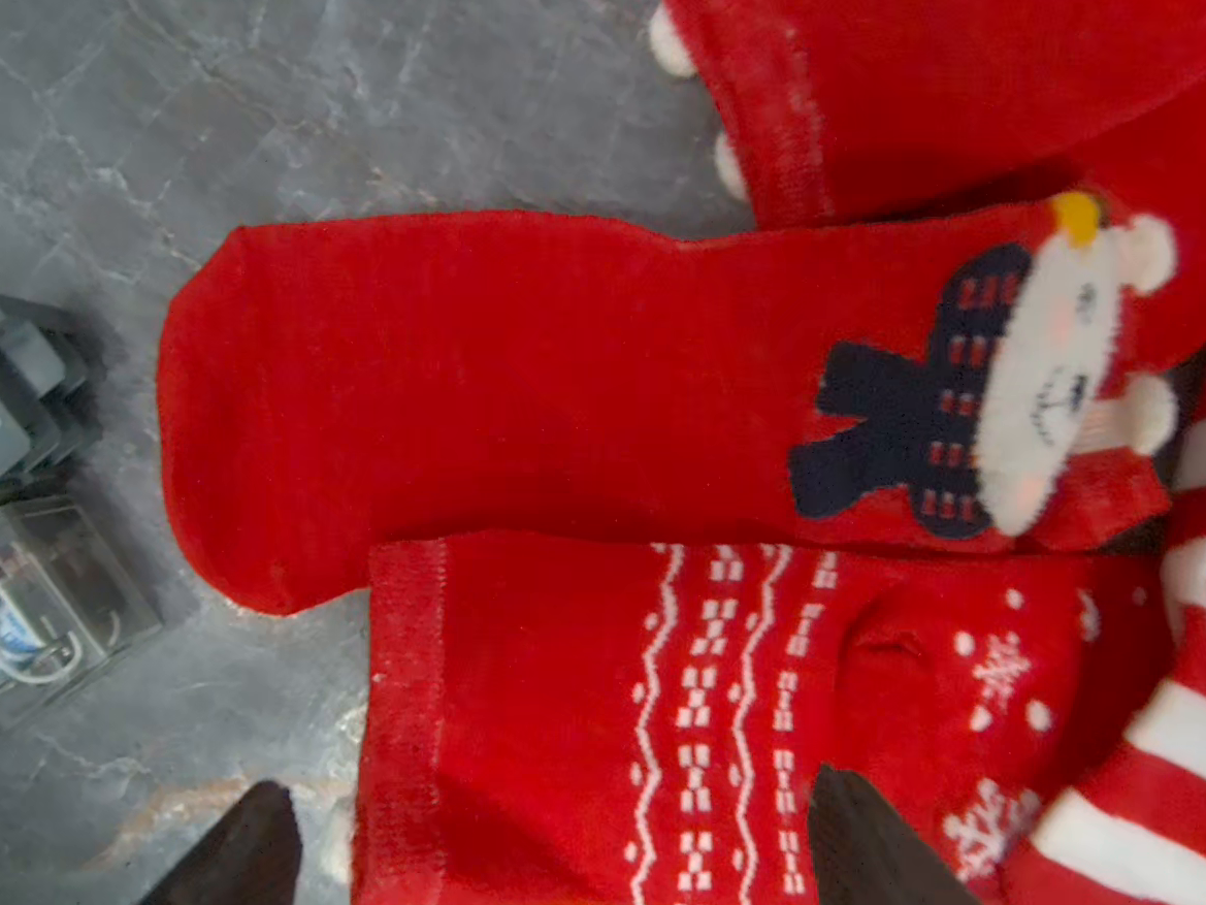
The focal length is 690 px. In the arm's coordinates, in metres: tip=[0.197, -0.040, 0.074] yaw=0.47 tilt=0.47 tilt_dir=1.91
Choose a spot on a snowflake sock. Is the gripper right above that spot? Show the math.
Snowflake sock: at (617, 699)
Spot straight below the gripper: (532, 689)
Error right in the picture ≈ 0.019 m
Error up in the picture ≈ -0.003 m
Picture right, in the arm's axes = (cos(yaw), sin(yaw)) = (cos(0.47), sin(0.47)) = (0.892, 0.453)
Picture up, in the arm's axes = (-sin(yaw), cos(yaw)) = (-0.453, 0.892)
Move = error right × picture right + error up × picture up = 0.019 × (0.892, 0.453) + (-0.003) × (-0.453, 0.892) = (0.018, 0.006) m
New position = tip + move = (0.197, -0.040) + (0.018, 0.006) = (0.215, -0.034) m
Length of the move = √(0.018² + 0.006²) = 0.019 m
Lined up (within 0.02 m)? 0.019 < 0.02, so yes
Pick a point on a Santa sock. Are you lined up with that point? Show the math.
Santa sock: at (975, 20)
Spot straight below the gripper: (532, 689)
Error right in the picture ≈ 0.095 m
Error up in the picture ≈ 0.134 m
Picture right, in the arm's axes = (cos(yaw), sin(yaw)) = (cos(0.47), sin(0.47)) = (0.892, 0.453)
Picture up, in the arm's axes = (-sin(yaw), cos(yaw)) = (-0.453, 0.892)
Move = error right × picture right + error up × picture up = 0.095 × (0.892, 0.453) + 0.134 × (-0.453, 0.892) = (0.024, 0.163) m
New position = tip + move = (0.197, -0.040) + (0.024, 0.163) = (0.221, 0.123) m
Length of the move = √(0.024² + 0.163²) = 0.165 m
Lined up (within 0.02 m)? 0.165 ≥ 0.02, so no
